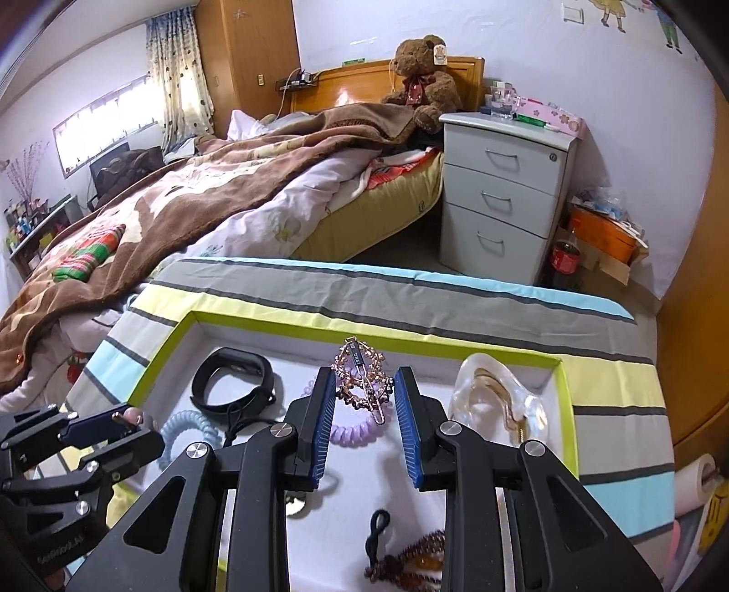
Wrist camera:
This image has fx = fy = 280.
> Would you say the rose-gold ornate hair clip at [365, 378] lies more than 4 in from where the camera is?
yes
> Would you say pixel [208, 144] or pixel [406, 542] is farther from the camera?
pixel [208, 144]
> Tell me if pixel [170, 318] is beyond 4.8 in from the camera.
yes
> How far away from the viewer does pixel [483, 249] sit?
34.1 in
> Tell me the distance from the camera to pixel [306, 511].
4.7 in
> Quick one: depth of pixel [231, 466]?
2.5 in
